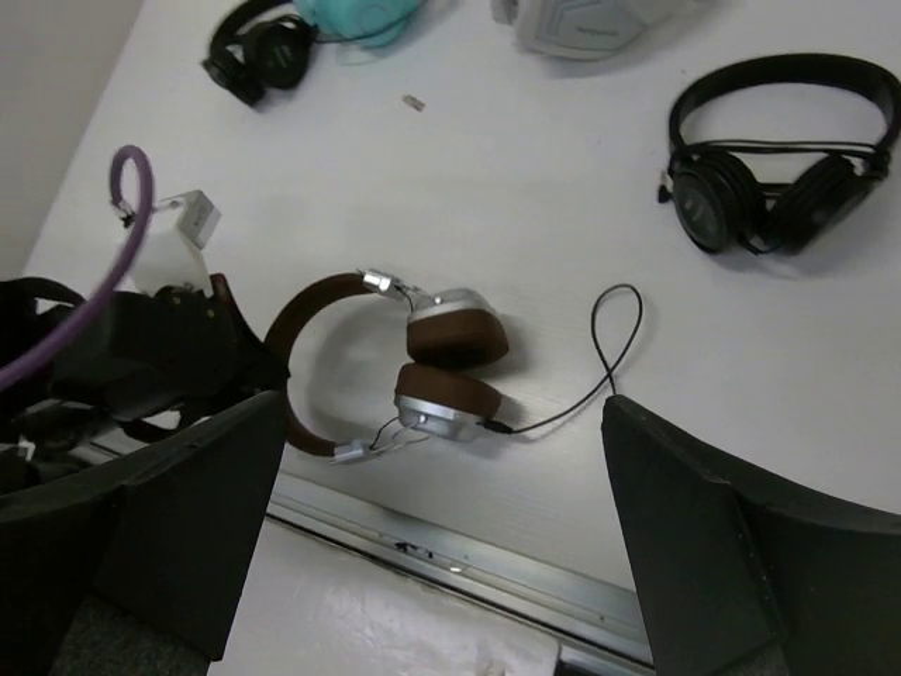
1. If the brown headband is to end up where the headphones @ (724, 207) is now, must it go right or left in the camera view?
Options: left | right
right
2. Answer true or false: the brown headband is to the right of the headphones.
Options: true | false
false
